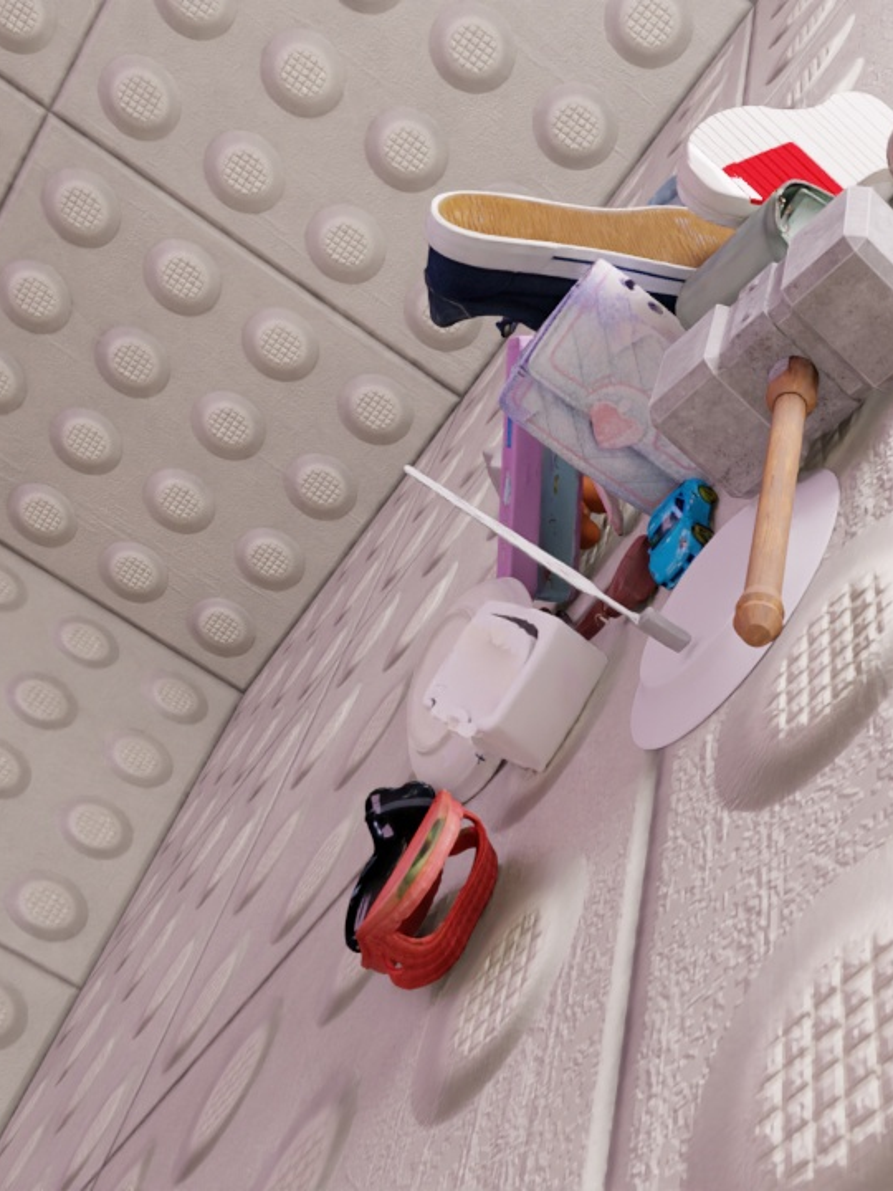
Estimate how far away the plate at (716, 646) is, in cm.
85.9
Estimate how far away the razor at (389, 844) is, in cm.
109.5
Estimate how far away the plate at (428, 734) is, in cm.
116.3
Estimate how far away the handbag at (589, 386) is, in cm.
105.4
